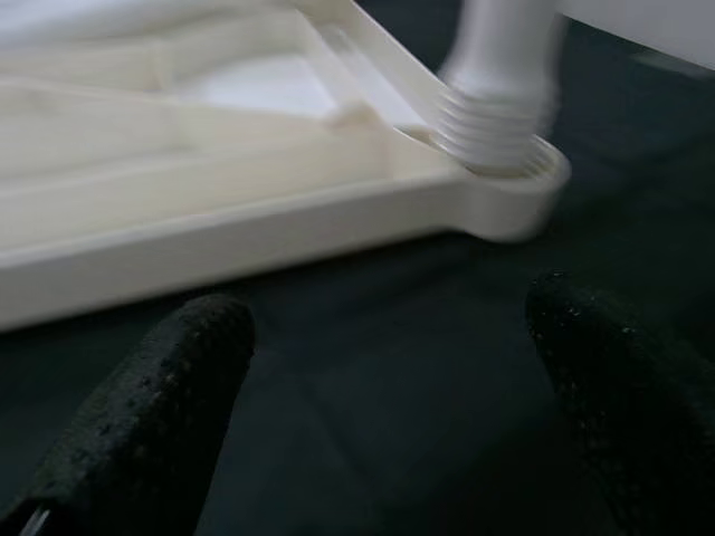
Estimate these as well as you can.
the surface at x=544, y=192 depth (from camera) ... 21 centimeters
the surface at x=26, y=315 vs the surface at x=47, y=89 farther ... the surface at x=47, y=89
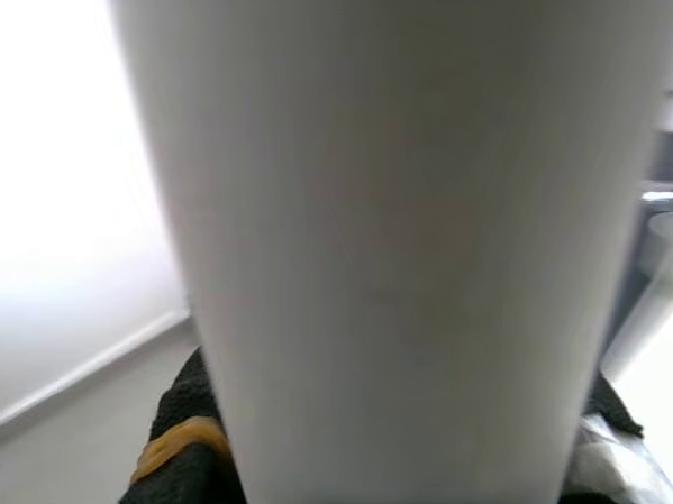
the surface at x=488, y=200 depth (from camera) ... 5 centimeters
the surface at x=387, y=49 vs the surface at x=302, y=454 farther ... the surface at x=302, y=454
